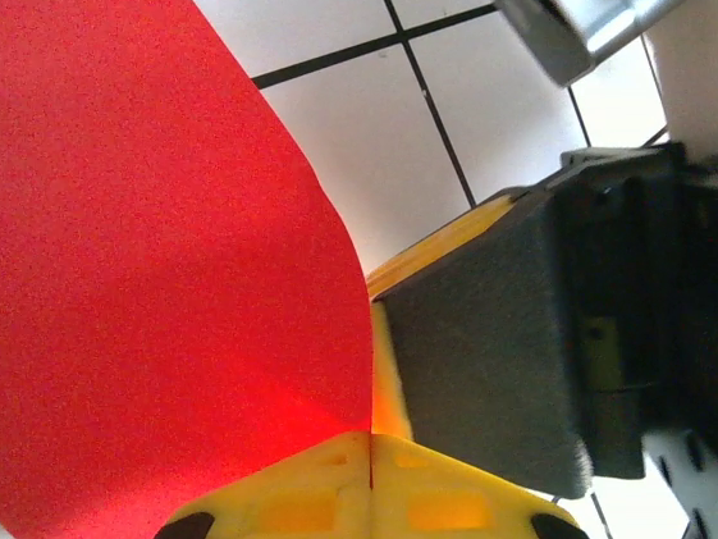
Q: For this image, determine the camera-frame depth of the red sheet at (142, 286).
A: 129 mm.
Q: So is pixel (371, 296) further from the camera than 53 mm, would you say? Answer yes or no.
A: Yes.
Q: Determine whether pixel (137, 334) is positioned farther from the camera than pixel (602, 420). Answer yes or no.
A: Yes.
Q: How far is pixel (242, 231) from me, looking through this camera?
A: 147 mm.
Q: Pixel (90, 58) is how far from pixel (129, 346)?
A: 73 mm.
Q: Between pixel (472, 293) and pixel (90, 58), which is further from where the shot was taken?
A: Pixel (90, 58).
